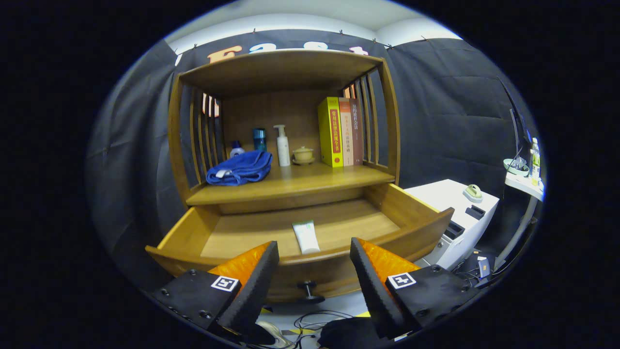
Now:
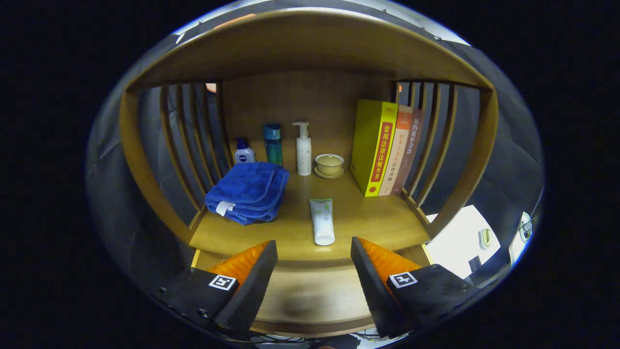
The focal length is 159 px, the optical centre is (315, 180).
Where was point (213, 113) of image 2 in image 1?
[217, 120]
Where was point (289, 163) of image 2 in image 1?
[273, 159]
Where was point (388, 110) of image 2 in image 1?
[331, 102]
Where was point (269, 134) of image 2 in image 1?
[256, 134]
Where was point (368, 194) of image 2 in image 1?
[334, 164]
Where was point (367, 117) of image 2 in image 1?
[322, 113]
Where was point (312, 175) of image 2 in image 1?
[291, 165]
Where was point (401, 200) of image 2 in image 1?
[364, 166]
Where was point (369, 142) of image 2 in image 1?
[326, 127]
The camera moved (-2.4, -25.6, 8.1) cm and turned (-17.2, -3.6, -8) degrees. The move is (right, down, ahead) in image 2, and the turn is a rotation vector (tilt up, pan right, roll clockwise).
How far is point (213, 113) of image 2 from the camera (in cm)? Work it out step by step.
Match in image 1: (217, 120)
Lens distortion: too large to triangulate
Depth: about 36.2 cm
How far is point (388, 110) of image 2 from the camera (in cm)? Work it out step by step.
Match in image 1: (331, 102)
Lens distortion: too large to triangulate
Depth: about 29.4 cm
